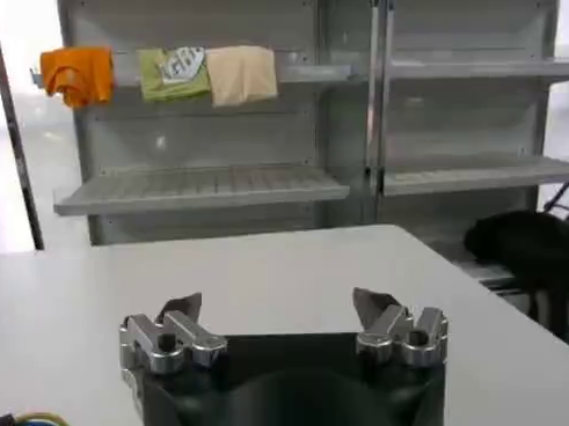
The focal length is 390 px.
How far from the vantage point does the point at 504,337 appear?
381 millimetres

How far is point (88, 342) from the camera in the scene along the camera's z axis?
379 mm

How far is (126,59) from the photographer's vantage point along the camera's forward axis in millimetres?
1133

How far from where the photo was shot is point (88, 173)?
4.745 ft

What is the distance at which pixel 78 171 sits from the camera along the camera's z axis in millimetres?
1639

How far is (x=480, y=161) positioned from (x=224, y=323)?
1492mm

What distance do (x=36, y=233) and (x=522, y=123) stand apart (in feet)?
6.211

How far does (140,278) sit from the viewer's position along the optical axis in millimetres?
511

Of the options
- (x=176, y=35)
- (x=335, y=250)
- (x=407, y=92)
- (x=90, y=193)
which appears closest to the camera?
(x=335, y=250)

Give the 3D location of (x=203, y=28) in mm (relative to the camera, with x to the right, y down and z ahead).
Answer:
(-304, -687, 1426)

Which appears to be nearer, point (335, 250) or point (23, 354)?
point (23, 354)

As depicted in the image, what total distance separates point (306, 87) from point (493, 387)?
1335 mm

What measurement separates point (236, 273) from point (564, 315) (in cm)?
121.0

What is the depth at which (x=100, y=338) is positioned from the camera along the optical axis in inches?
15.18

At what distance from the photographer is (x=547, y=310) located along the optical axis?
123.9cm

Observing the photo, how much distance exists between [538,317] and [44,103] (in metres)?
2.034

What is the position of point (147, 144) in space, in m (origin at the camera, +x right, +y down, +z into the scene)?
(-0.530, -0.266, 1.468)

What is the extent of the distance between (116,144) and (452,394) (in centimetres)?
144.0

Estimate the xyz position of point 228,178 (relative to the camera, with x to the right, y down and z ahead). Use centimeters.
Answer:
(-19.8, -12.0, 135.7)

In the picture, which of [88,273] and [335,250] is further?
[335,250]

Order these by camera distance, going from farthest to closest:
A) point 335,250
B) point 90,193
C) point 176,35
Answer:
point 176,35
point 90,193
point 335,250

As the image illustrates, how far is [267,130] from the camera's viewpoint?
1.527 m

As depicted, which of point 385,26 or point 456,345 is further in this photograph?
point 385,26
